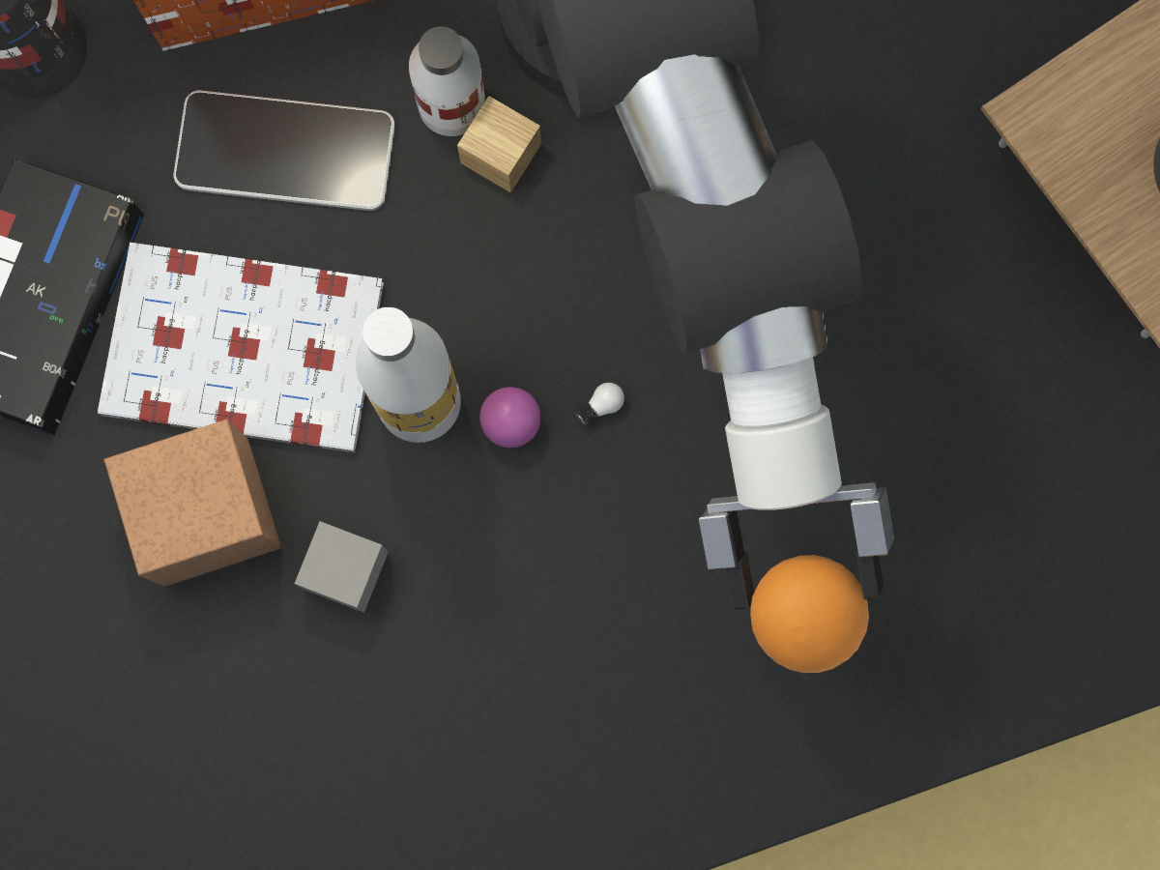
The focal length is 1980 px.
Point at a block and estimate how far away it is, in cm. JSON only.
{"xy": [499, 144], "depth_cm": 140.6}
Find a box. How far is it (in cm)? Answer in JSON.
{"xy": [192, 504], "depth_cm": 132.1}
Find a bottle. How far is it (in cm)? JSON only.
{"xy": [407, 376], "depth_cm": 124.6}
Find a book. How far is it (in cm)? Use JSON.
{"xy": [239, 346], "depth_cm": 141.3}
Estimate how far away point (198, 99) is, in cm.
144.8
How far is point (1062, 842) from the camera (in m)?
2.04
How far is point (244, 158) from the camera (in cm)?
144.1
